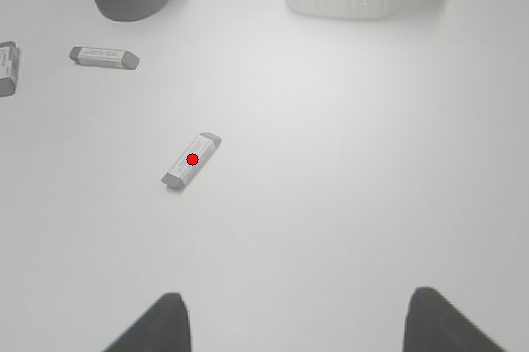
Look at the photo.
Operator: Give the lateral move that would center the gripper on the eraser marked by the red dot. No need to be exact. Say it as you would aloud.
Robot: eighty-one millimetres to the left
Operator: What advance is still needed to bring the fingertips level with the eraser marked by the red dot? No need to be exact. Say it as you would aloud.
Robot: three hundred thirty millimetres
